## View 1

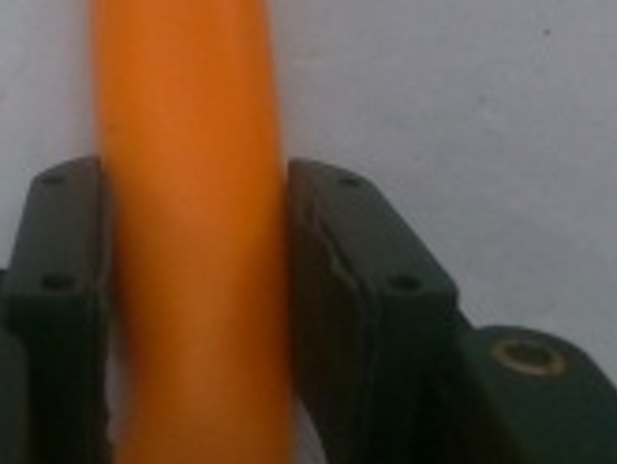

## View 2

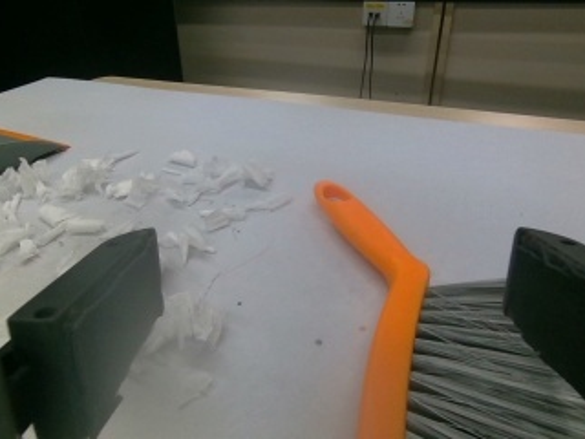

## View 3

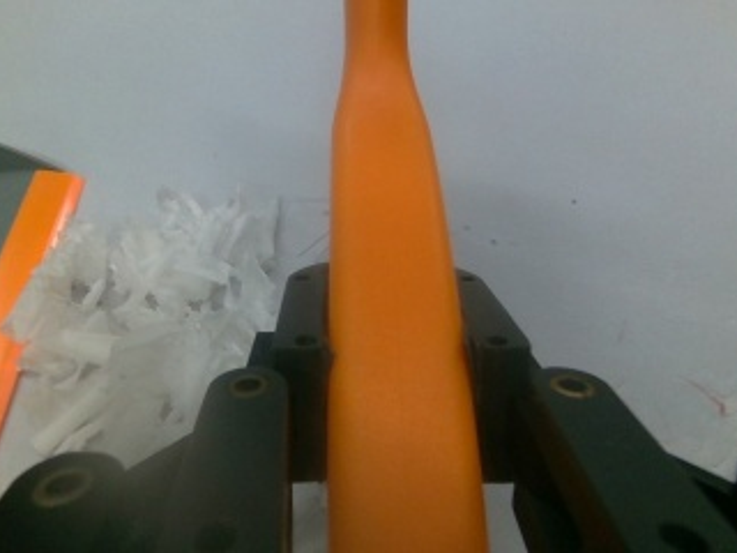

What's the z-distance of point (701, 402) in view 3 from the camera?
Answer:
About 14.8 cm.
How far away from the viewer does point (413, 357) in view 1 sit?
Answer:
It's 7.4 cm away.
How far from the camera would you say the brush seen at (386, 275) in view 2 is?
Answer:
Looks like 20.8 cm.
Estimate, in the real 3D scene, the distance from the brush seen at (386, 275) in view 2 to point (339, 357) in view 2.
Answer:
Somewhere around 5.5 cm.
